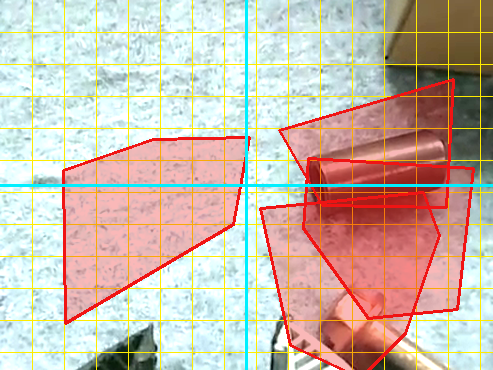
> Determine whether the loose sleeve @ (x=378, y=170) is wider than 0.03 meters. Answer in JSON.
{"estimate": false}
